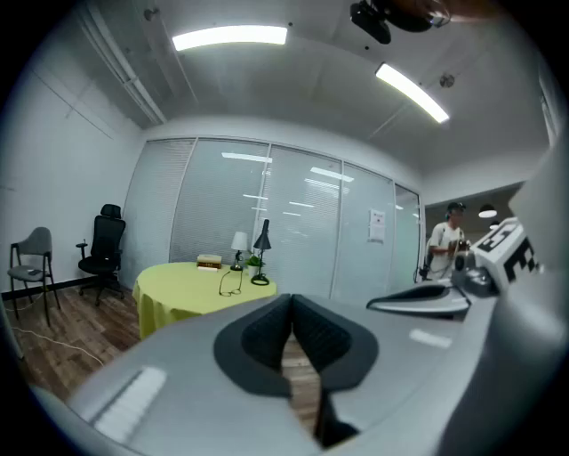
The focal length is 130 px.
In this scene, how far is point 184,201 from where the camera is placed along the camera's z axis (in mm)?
1464

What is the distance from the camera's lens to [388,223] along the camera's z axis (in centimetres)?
192.5

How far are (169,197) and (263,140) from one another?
59.52 inches

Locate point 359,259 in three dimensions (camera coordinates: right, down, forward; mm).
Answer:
(1045, 475, 1778)

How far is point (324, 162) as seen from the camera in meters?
1.829

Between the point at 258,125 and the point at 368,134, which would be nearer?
the point at 258,125

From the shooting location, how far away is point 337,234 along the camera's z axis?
1.756 metres

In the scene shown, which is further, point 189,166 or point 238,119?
point 238,119

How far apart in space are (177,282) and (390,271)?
2.724 meters

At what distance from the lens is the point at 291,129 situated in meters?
1.786

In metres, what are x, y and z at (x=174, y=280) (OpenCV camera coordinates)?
(-0.713, 0.338, 0.669)

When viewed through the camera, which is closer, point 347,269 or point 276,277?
point 276,277

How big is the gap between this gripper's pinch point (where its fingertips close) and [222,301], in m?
0.665

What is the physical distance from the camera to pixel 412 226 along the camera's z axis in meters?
2.028

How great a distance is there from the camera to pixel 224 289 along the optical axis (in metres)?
0.728

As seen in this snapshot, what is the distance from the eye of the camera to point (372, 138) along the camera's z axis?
204.1 centimetres

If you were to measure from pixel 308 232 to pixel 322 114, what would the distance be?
2.073 meters

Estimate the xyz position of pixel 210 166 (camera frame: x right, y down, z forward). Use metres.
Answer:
(-1.027, -0.797, 1.558)

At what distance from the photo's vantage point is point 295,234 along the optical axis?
1.663 metres

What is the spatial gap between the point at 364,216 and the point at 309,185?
3.140ft

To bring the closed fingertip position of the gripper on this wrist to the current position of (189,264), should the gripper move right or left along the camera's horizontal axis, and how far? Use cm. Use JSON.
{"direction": "left", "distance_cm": 91.9}

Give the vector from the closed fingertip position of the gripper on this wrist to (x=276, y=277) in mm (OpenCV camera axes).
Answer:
(-136, 566, 1469)

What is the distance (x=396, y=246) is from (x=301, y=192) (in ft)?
6.084

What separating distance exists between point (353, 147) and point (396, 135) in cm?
141.4

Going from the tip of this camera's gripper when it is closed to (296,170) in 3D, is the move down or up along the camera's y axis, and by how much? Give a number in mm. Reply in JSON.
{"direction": "up", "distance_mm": 820}

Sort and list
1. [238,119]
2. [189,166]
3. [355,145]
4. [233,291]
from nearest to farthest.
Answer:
[233,291]
[189,166]
[238,119]
[355,145]

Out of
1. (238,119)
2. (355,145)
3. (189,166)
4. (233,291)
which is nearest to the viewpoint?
(233,291)
